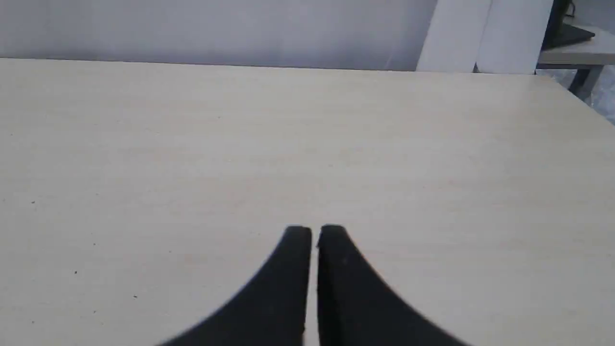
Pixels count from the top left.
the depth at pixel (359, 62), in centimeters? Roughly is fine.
Approx. 76 cm.
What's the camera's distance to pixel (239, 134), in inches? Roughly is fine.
Approx. 20 in.
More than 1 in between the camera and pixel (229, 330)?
Yes.
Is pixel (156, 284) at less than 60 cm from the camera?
Yes.
